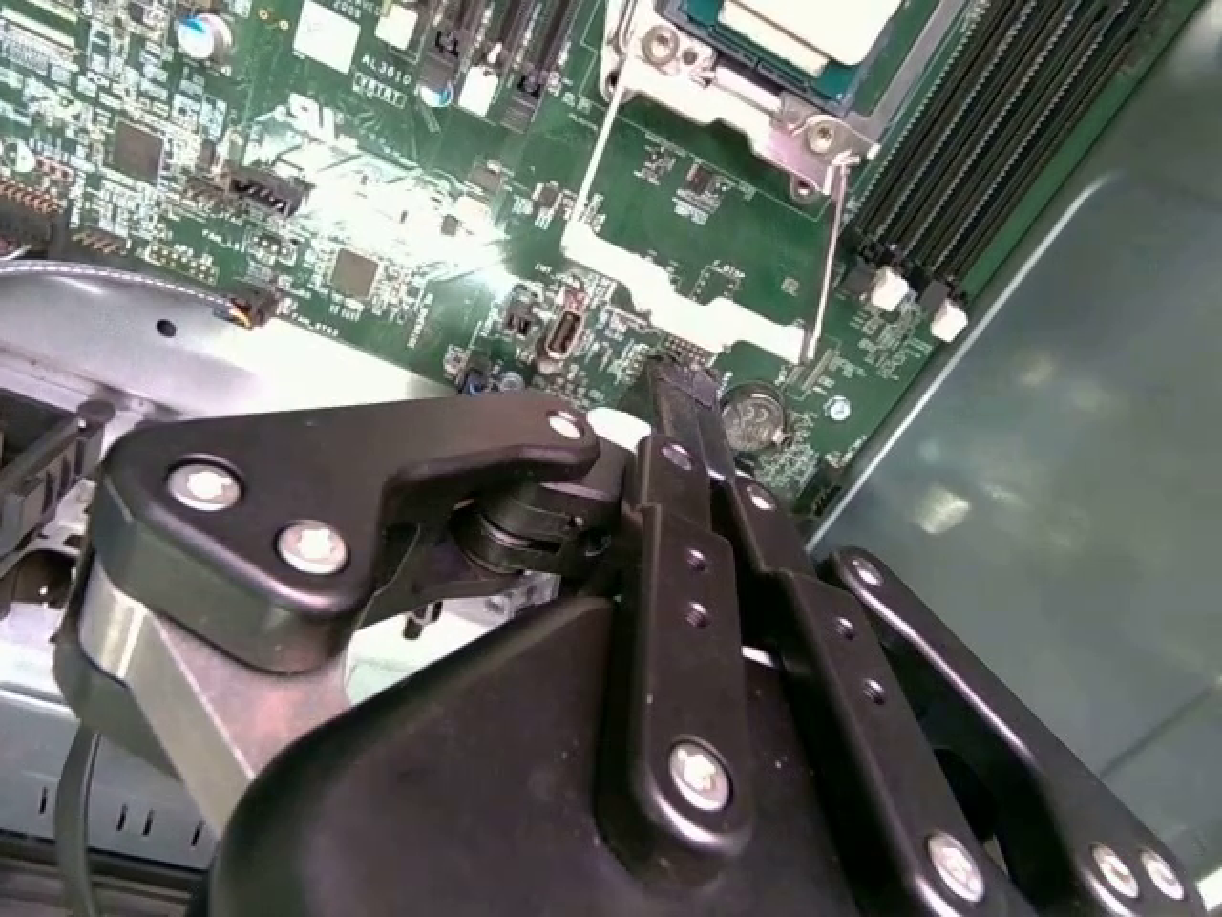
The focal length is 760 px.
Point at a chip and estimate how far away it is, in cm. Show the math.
Pixel: (138, 151)
Edge pixels: (111, 146), (161, 158)
Apparent size = √((161 - 111)² + (158 - 146)²) = 51 px
True size ≈ 1.2 cm
Depth = focal length · true size / apparent size = 760 · 1.2 / 51 = 17.9 cm
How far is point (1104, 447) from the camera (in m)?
0.164
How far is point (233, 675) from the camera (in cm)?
6.8
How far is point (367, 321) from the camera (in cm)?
21.5
